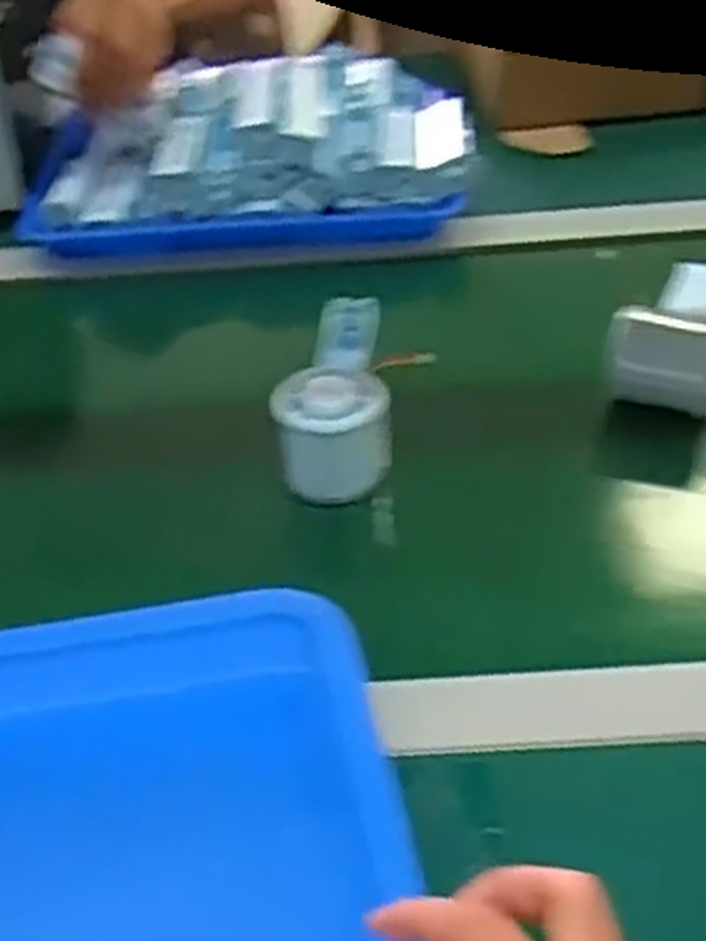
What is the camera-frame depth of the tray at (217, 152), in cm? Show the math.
Edge pixels: (43, 164), (476, 140)
Real size across the line of sight ≈ 34.7 cm
Size in pixels = √((476 − 43)² + (164 − 140)²) = 434 px
Focal length ≈ 1170 px
Distance from the camera = focal length × real size / size in pixels = 1170 × 34.7 / 434 = 93.5 cm
